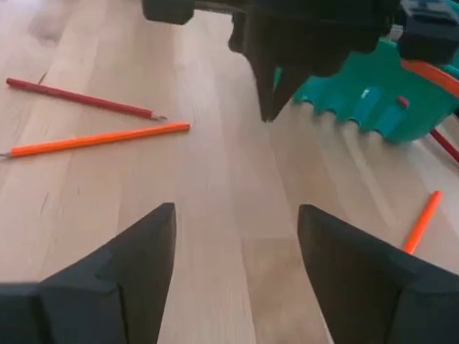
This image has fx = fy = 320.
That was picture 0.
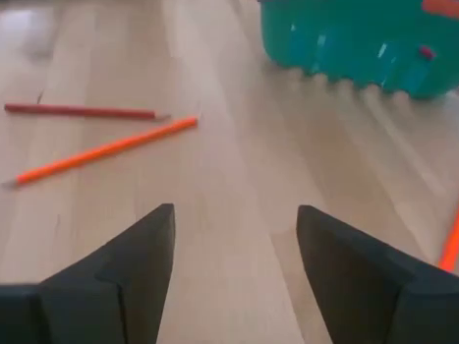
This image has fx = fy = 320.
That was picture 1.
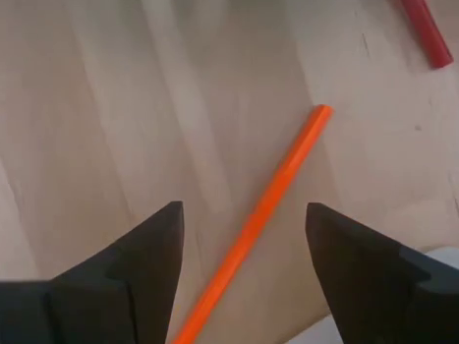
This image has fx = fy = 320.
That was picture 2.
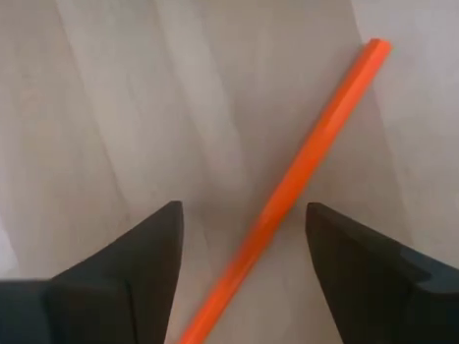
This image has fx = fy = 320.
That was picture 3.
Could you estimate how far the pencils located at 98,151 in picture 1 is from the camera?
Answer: 27.4 centimeters.
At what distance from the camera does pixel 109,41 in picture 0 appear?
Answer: 40.1 centimeters.
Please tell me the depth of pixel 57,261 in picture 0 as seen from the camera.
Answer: 21.8 centimeters.
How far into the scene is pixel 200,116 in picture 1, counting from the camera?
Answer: 30.4 centimeters.
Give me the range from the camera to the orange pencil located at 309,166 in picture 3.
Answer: 10.6 centimeters.
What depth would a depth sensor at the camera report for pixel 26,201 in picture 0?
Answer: 24.3 centimeters.
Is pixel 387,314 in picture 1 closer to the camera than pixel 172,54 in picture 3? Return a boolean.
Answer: True
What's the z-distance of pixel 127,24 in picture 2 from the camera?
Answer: 13.9 centimeters.
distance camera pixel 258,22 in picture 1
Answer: 40.9 centimeters.
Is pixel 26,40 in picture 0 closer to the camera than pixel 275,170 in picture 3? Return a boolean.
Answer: False
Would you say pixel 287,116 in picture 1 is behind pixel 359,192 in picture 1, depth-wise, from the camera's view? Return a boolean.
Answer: True
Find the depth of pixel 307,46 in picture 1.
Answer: 30.2 centimeters.
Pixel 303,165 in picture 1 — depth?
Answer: 26.4 centimeters.
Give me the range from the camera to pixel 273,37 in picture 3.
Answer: 10.2 centimeters.
